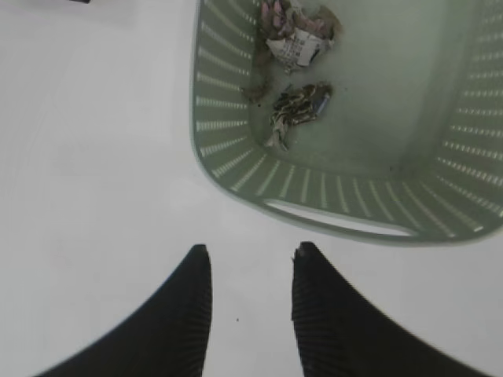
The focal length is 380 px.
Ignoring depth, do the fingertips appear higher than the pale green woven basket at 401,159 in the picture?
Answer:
No.
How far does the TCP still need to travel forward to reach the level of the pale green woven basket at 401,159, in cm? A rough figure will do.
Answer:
Around 12 centimeters forward.
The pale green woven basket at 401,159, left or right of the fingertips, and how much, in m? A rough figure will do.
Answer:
0.10 meters right to line up with the pale green woven basket at 401,159.
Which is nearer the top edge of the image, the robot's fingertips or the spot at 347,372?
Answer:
The robot's fingertips are closer to the top edge than the spot at 347,372.
